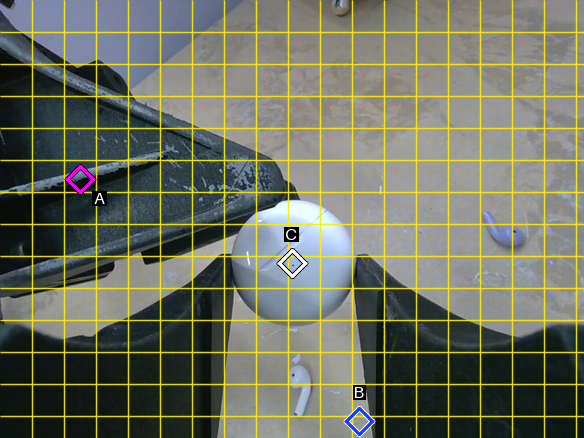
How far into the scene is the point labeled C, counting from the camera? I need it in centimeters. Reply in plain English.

Approximately 13.2 centimetres.

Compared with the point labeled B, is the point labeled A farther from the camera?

No

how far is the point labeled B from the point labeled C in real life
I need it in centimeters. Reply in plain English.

I get 16.1 centimetres.

